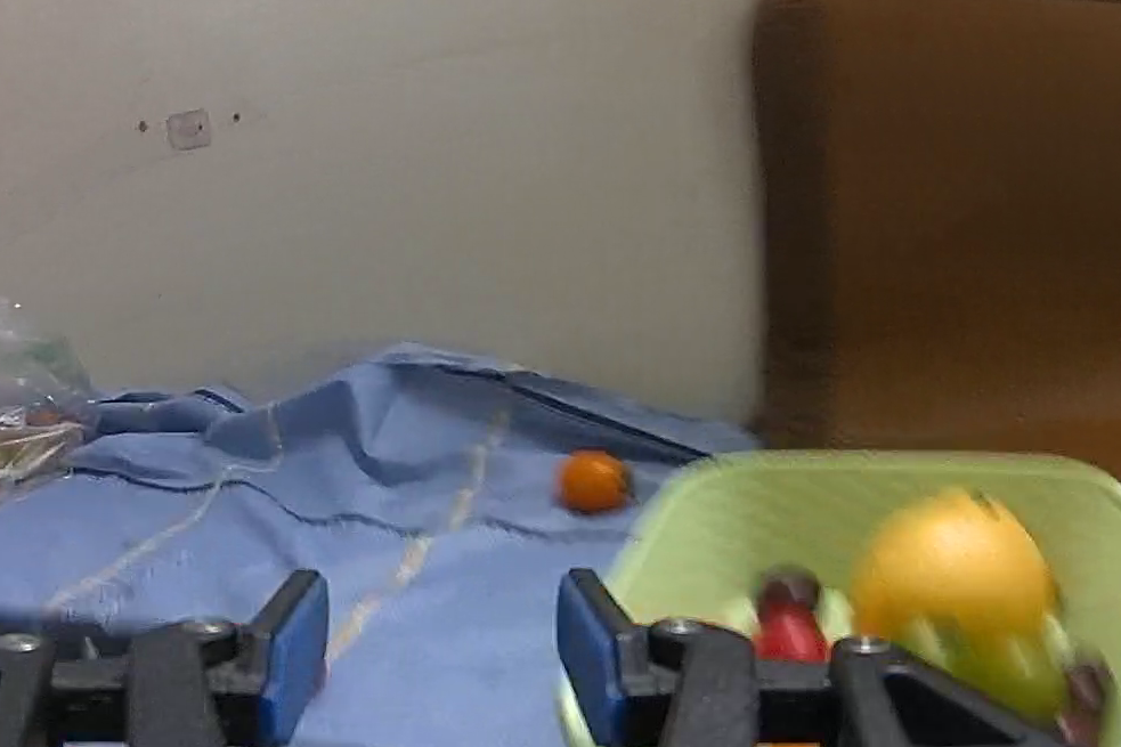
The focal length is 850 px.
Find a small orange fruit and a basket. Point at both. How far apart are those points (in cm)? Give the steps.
Small orange fruit: pixel (595, 481), depth ≈ 40.4 cm
Basket: pixel (722, 522), depth ≈ 29.6 cm
Offset across the image ≈ 2.8 cm
Depth offset = 40.4 - 29.6 = 10.8 cm
Distance = √(offset across the image² + depth offset²) = √(2.8² + 10.8²) = 11.2 cm
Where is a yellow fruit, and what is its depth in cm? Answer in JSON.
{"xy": [950, 559], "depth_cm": 20.5}
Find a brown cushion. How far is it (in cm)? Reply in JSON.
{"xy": [1026, 240], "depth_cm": 34.7}
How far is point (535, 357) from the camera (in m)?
0.496
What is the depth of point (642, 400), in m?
0.481
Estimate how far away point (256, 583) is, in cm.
38.0
